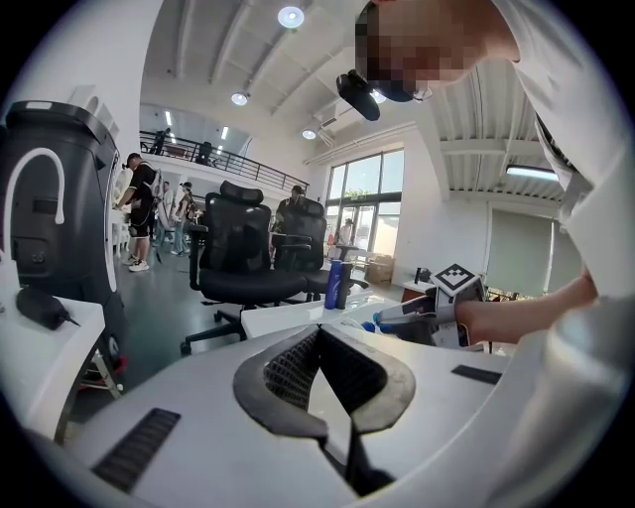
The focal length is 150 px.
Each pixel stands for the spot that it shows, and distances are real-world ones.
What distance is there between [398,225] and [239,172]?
5786 mm

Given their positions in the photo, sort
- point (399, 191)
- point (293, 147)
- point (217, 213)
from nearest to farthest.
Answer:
point (217, 213)
point (399, 191)
point (293, 147)

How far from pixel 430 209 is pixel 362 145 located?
3347 mm

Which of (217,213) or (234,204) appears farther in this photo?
(234,204)

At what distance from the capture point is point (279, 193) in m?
5.838

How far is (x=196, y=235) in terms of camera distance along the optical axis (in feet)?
1.780

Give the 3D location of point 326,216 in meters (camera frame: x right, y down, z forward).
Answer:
(0.460, -1.500, 6.283)

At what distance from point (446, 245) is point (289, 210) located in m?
3.866

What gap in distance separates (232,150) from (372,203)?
5669 millimetres

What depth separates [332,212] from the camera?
239.04 inches

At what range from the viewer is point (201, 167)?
151.32 inches

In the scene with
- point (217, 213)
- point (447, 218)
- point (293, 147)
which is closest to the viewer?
point (217, 213)

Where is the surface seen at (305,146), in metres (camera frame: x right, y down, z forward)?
(-0.503, -4.835, 6.026)

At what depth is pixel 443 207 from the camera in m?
3.077

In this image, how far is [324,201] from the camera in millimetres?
6179

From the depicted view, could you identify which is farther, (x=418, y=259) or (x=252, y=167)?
(x=252, y=167)

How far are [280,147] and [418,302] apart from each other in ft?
23.252

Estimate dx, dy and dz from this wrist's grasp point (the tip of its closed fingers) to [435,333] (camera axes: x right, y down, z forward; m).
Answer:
(0.169, 0.069, 0.062)

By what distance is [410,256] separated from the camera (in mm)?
3643

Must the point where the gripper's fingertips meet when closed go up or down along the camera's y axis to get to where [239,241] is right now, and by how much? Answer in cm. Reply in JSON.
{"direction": "up", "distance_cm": 12.6}

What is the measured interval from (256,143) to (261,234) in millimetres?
5881

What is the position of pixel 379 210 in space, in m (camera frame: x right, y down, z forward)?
(2.105, -1.365, 4.671)

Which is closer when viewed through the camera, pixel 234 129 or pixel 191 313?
pixel 191 313

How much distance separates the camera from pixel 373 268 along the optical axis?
371.5 centimetres

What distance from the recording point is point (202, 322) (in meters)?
0.927

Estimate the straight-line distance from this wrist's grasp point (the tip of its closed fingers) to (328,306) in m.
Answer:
0.452

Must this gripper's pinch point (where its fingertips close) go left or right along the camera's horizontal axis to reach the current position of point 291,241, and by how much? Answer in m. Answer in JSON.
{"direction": "left", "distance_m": 0.185}
